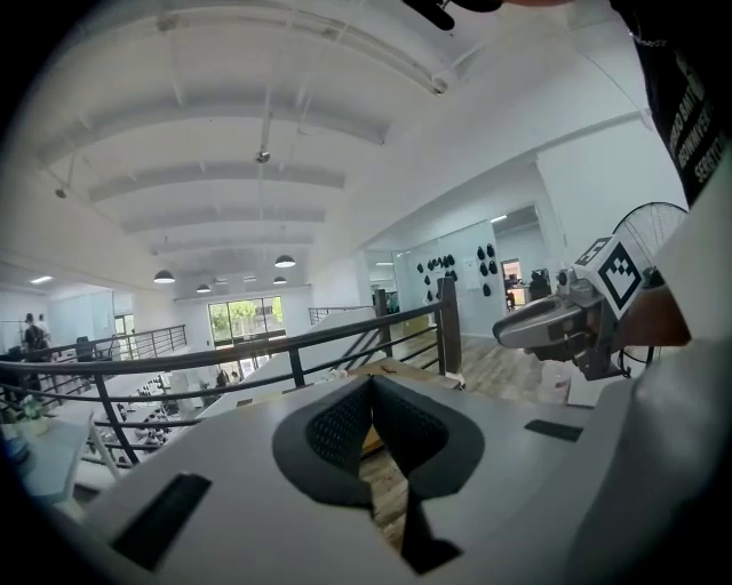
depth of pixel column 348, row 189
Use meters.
About 3.33 metres.
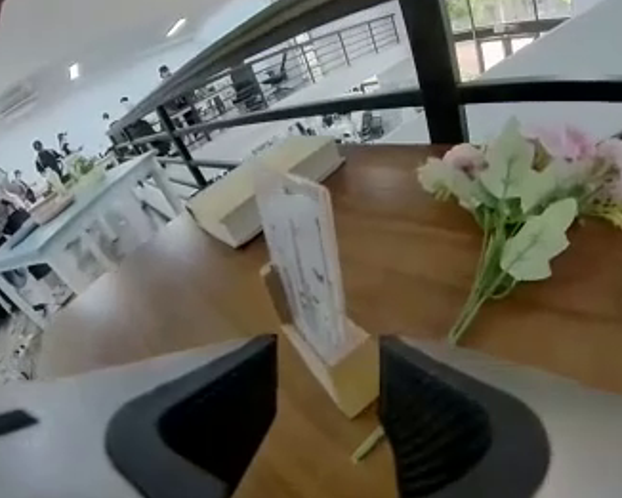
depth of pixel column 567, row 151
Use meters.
About 0.16 metres.
